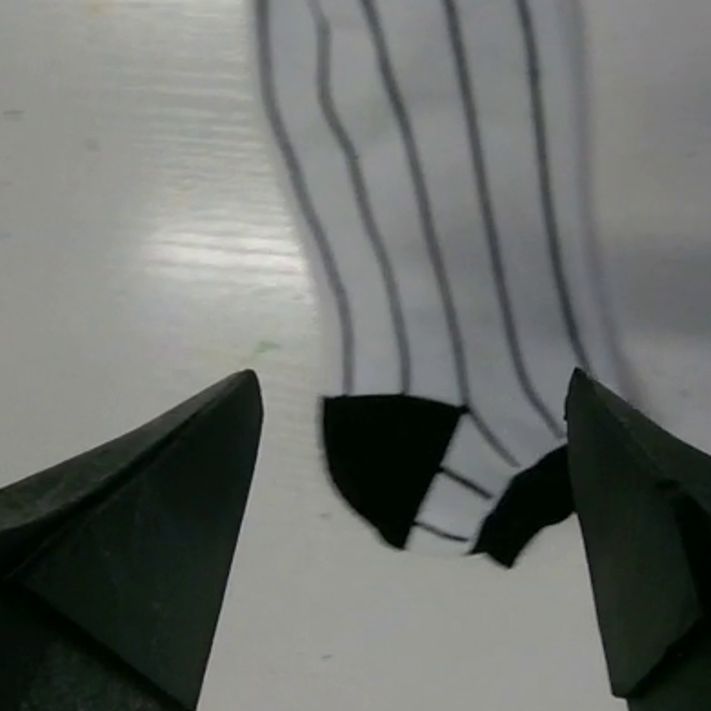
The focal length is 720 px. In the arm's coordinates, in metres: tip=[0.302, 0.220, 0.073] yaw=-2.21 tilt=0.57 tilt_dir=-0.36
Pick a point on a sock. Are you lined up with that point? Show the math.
Sock: pixel (419, 26)
Spot straight below the gripper: (460, 295)
Offset right in the image: about -0.011 m
Offset up in the image: about 0.074 m
Image right, in the arm's axes = (cos(yaw), sin(yaw)) = (cos(-2.21), sin(-2.21)) = (-0.597, -0.803)
Image up, in the arm's axes = (-sin(yaw), cos(yaw)) = (0.803, -0.597)
Move = offset right * image right + offset up * image up = -0.011 * (-0.597, -0.803) + 0.074 * (0.803, -0.597) = (0.066, -0.035) m
Target = tip + move = (0.302, 0.220) + (0.066, -0.035) = (0.368, 0.185) m
Distance to move = sqrt(0.066^2 + (-0.035)^2) = 0.075 m
Lined up (within 0.02 m)? 0.075 >= 0.02, so no
